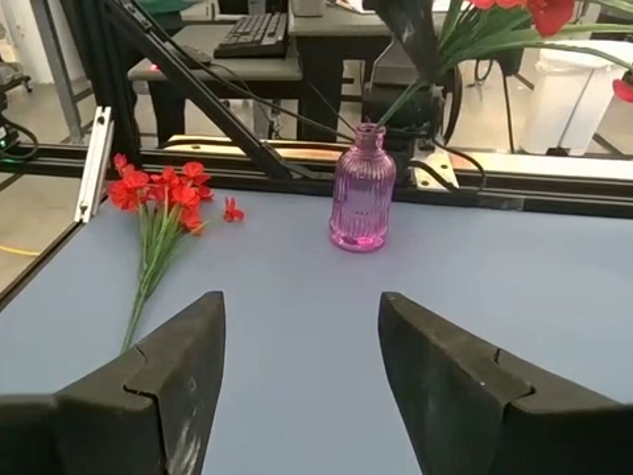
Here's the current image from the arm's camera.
the purple vase at (360, 191) aperture needed = 6.0 centimetres.
the purple vase at (360, 191) z distance from camera = 42.8 centimetres.
the purple vase at (360, 191) span = 13.6 centimetres.
